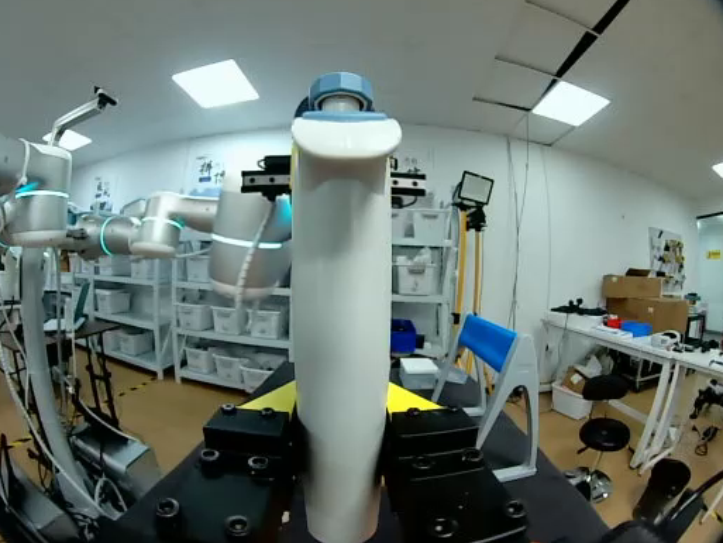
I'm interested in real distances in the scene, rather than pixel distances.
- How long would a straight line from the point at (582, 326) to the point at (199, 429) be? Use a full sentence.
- Between the point at (582, 326) and the point at (199, 429), the distance is 9.6 feet.
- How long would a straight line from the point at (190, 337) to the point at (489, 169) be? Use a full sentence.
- Between the point at (190, 337) and the point at (489, 169), the distance is 11.3 feet.
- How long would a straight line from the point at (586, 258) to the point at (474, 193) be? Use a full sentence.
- Between the point at (586, 258) and the point at (474, 193), the distance is 6.3 feet.
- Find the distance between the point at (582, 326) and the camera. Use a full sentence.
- The range from the camera to the point at (582, 326) is 6.0 feet.
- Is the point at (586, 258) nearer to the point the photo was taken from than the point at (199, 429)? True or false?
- false
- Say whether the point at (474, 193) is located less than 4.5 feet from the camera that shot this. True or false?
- false
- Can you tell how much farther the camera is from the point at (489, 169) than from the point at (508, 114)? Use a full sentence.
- In this image, the point at (489, 169) is behind the point at (508, 114) by roughly 1.4 feet.
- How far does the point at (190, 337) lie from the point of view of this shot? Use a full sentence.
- The estimated depth of the point at (190, 337) from the camera is 8.3 feet.
